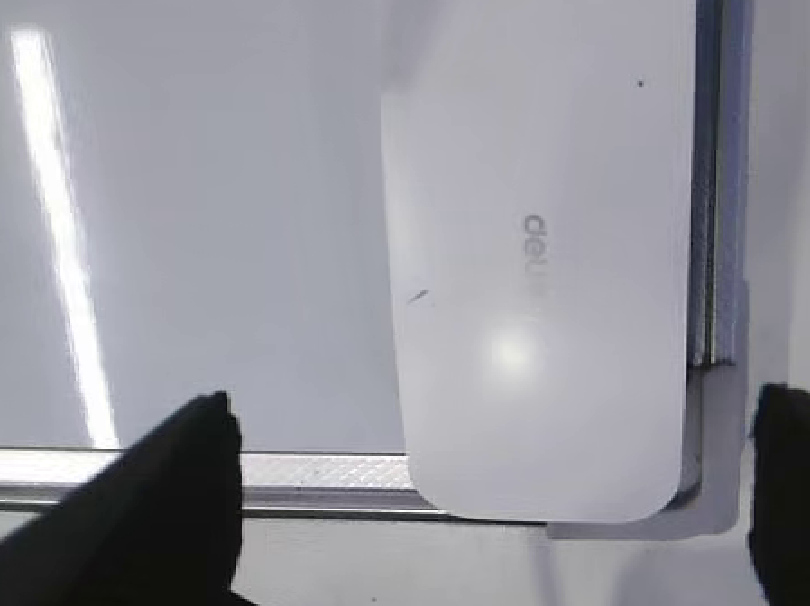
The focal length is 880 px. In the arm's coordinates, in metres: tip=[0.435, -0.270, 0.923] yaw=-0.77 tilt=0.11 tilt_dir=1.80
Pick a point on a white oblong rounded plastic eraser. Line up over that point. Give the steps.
White oblong rounded plastic eraser: at (542, 213)
Where the gripper would land: (515, 270)
Offset right in the picture ~ 0.005 m
Offset up in the picture ~ 0.012 m
Picture right, in the arm's axes = (cos(yaw), sin(yaw)) = (cos(-0.77), sin(-0.77)) = (0.718, -0.696)
Picture up, in the arm's axes = (-sin(yaw), cos(yaw)) = (0.696, 0.718)
Move = offset right * picture right + offset up * picture up = 0.005 * (0.718, -0.696) + 0.012 * (0.696, 0.718) = (0.012, 0.005) m
Goal = tip + move = (0.435, -0.270) + (0.012, 0.005) = (0.447, -0.265) m
Distance to move = sqrt(0.012**2 + 0.005**2) = 0.013 m
Already lined up (within 0.02 m)? 0.013 < 0.02, so yes
